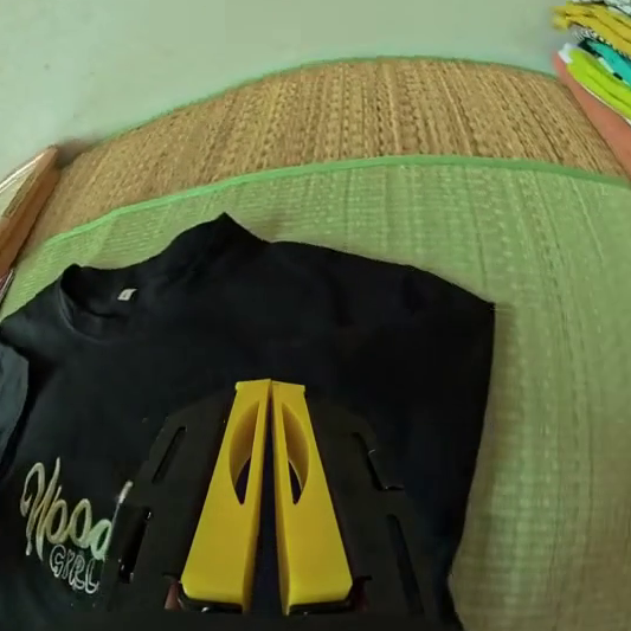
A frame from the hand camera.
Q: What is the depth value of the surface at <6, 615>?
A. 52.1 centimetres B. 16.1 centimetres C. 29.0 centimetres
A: B
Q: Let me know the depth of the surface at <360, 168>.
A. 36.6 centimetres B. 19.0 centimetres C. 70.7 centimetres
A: A
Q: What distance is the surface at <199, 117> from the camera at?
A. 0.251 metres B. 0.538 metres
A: B
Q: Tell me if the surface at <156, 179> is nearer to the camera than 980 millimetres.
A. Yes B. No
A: A
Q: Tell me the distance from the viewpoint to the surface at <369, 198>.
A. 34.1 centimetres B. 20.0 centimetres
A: A
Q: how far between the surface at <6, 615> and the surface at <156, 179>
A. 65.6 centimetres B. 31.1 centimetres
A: A
